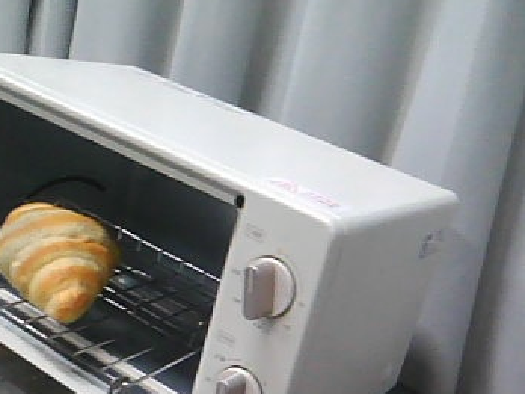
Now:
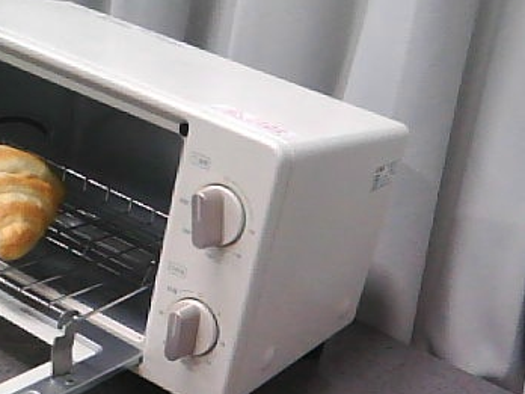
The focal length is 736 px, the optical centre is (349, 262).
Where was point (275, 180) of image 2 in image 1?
[326, 254]
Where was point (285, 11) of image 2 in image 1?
[337, 77]
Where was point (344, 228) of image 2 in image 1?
[391, 297]
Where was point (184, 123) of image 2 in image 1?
[240, 196]
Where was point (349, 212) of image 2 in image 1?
[396, 280]
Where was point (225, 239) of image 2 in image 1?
[275, 310]
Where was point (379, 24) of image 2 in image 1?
[429, 92]
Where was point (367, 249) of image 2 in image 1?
[412, 316]
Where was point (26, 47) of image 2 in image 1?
[90, 118]
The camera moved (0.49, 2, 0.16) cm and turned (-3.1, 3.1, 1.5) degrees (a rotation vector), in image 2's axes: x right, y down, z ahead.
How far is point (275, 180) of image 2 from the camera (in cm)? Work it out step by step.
Match in image 1: (326, 254)
Lens distortion: small
With the camera's turn undone = (326, 254) rotated by (3.1, -3.1, -1.5) degrees = (285, 215)
Shift in y = 215 - 180 = 35 px
Pixels from centre = 215 - 262 = -47 px
Depth = (focal length * move down - pixels from centre * move ahead) / shift = (736 * 2 - (-47) * 0.16) / 35 = (1472 - (-7.52)) / 35 = 1479.52 / 35 = 42.3 cm
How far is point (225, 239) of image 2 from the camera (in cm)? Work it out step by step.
Match in image 1: (275, 310)
Lens distortion: small
With the camera's turn undone = (275, 310) rotated by (3.1, -3.1, -1.5) degrees = (235, 273)
Shift in y = 273 - 239 = 34 px
Pixels from centre = 273 - 262 = 11 px
Depth = (focal length * move down - pixels from centre * move ahead) / shift = (736 * 2 - 11 * 0.16) / 34 = (1472 - 1.76) / 34 = 1470.24 / 34 = 43.2 cm
